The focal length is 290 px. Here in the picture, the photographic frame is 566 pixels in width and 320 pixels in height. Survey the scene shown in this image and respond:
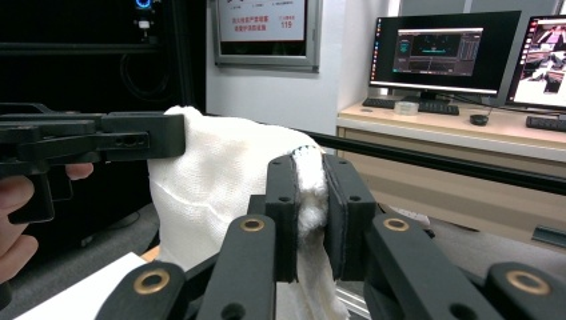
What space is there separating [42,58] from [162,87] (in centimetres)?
47.7

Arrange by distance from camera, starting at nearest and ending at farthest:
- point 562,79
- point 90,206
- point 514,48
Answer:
point 562,79 < point 514,48 < point 90,206

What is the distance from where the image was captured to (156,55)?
1398mm

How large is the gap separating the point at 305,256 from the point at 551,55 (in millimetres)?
1559

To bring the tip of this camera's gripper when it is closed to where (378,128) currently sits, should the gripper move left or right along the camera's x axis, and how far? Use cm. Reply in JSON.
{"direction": "right", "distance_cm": 40.0}

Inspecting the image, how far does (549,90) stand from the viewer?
1.18 m

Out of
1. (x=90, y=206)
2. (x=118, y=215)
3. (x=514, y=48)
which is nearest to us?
(x=514, y=48)

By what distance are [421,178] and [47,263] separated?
1.85 metres

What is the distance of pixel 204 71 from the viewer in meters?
1.34

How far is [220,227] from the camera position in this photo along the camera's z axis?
14.7cm

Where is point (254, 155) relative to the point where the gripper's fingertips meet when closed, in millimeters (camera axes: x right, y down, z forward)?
(-22, -9, 25)

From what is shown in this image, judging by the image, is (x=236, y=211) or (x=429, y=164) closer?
(x=236, y=211)

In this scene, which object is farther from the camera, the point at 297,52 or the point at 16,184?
the point at 297,52

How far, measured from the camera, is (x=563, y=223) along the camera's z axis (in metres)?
1.02

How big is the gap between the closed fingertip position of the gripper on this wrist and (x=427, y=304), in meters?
0.07

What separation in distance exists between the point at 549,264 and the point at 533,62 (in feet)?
3.30

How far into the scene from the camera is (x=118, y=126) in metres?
0.15

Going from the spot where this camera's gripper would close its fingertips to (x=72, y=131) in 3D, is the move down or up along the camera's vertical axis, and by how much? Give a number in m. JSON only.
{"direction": "up", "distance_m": 0.020}

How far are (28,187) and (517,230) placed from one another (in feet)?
4.70

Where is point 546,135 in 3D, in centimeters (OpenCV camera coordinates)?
(93.9, -8.7, 102.4)

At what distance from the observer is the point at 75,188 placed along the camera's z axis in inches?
56.15

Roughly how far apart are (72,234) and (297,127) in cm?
127.1

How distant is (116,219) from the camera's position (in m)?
1.66

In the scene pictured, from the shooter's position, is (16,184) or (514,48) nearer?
(16,184)

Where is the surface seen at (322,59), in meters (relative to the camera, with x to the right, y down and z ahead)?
(0.177, -0.446, 1.287)

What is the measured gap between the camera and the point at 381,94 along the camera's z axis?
1.64 metres

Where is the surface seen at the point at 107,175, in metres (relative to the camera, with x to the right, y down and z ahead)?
(-0.939, 0.084, 1.549)
